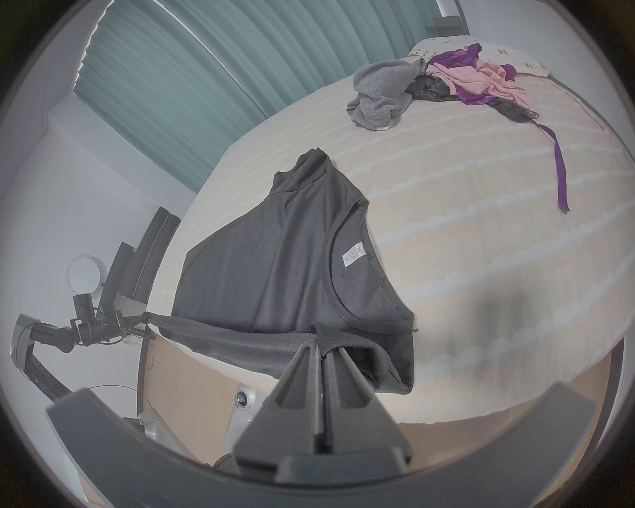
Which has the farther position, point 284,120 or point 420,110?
point 284,120

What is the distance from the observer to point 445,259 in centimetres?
16.1

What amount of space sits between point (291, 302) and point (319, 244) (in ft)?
0.302

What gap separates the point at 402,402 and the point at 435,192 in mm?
253

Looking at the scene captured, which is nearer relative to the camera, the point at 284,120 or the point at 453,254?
the point at 453,254

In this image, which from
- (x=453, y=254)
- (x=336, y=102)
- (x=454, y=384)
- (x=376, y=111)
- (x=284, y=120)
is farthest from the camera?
(x=284, y=120)

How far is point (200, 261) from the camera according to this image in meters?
0.433

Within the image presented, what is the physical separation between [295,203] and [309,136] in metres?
0.320

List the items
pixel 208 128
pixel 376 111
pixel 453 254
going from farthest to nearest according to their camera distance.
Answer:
pixel 208 128, pixel 376 111, pixel 453 254

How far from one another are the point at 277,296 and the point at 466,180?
319 millimetres

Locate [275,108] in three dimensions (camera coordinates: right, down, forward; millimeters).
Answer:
(-372, -1284, 1214)

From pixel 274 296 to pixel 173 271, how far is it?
2.002ft

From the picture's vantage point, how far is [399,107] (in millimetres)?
303

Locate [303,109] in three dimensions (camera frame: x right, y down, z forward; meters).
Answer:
(-0.071, -0.721, 0.701)

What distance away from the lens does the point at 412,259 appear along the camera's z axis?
0.181 m

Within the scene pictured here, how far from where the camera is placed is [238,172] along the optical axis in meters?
0.652

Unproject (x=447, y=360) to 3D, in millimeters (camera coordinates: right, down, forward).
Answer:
(122, 100, 120)

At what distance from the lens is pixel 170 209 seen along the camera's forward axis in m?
1.874

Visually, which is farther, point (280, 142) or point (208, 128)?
point (208, 128)

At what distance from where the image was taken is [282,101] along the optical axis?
1151mm

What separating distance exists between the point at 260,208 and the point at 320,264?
22.8 centimetres

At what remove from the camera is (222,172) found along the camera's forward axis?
0.844m

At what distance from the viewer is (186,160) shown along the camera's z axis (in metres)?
1.697
